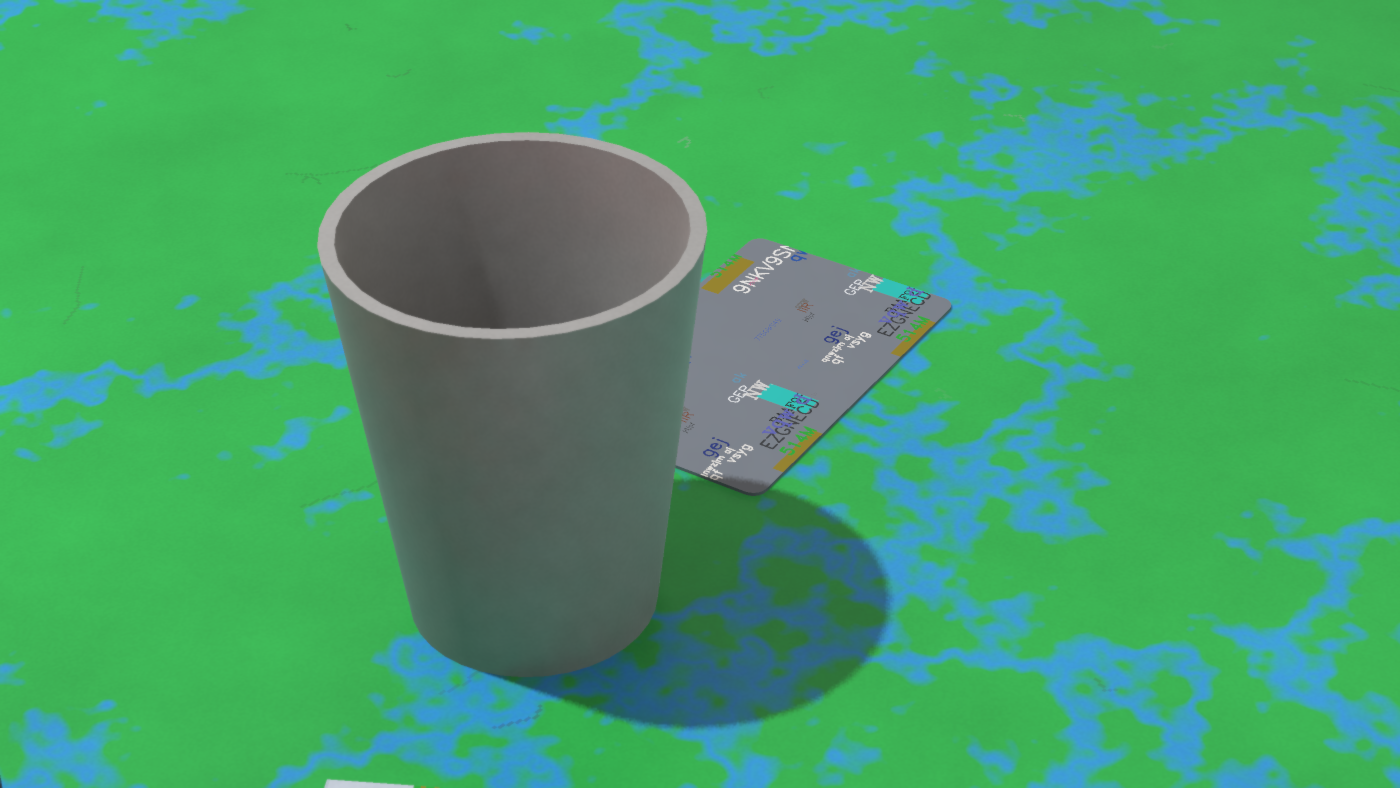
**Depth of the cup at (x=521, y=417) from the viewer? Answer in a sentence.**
In camera coordinates, the cup at (x=521, y=417) has a depth of 47.6 centimetres.

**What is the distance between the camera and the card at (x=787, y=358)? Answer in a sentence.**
The distance from the camera to the card at (x=787, y=358) is 60.6 centimetres.

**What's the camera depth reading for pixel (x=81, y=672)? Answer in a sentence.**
Along the camera's viewing axis, pixel (x=81, y=672) is 52.3 centimetres out.

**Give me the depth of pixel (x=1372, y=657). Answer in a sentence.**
From where the picture was taken, pixel (x=1372, y=657) is about 52.3 centimetres away.

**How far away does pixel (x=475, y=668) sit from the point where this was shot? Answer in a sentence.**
Pixel (x=475, y=668) sits 52.3 centimetres from the camera.

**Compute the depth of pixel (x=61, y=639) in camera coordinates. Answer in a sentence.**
The image puts pixel (x=61, y=639) at a depth of 53.1 centimetres.

